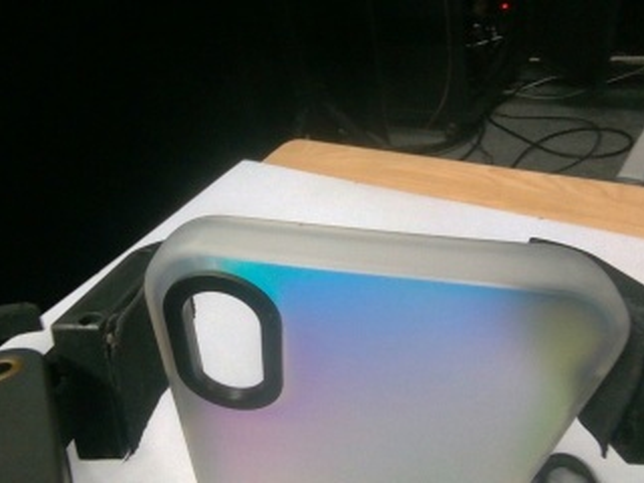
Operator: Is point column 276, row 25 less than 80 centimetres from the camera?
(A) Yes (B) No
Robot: B
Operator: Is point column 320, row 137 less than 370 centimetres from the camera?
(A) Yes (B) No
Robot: A
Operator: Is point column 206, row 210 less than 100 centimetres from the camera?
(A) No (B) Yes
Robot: B
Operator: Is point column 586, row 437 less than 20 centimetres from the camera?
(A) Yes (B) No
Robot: B
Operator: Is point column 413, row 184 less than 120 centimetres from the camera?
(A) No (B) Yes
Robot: B
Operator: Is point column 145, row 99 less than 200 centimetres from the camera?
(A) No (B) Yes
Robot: B
